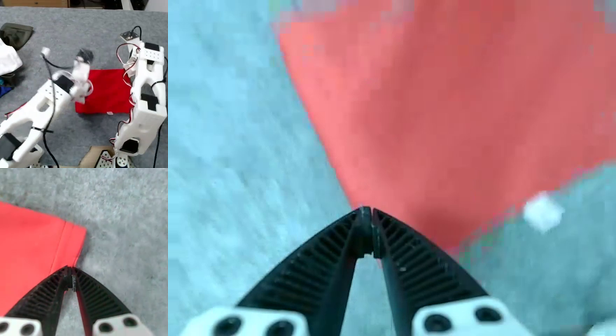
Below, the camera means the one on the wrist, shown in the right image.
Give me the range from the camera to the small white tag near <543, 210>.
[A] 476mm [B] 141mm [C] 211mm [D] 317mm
C
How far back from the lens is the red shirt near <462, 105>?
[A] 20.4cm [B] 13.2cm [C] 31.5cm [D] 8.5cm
A
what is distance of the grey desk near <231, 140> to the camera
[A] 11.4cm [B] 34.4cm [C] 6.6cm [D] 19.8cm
D
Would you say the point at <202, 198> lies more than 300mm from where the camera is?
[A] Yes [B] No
B
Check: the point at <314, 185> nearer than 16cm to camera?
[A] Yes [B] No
B
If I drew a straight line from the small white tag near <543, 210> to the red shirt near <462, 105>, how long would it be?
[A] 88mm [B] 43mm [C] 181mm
A
